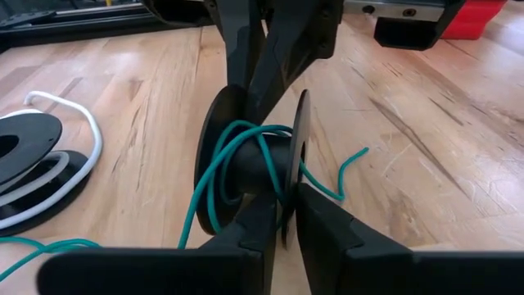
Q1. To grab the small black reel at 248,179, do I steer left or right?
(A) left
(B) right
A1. (A)

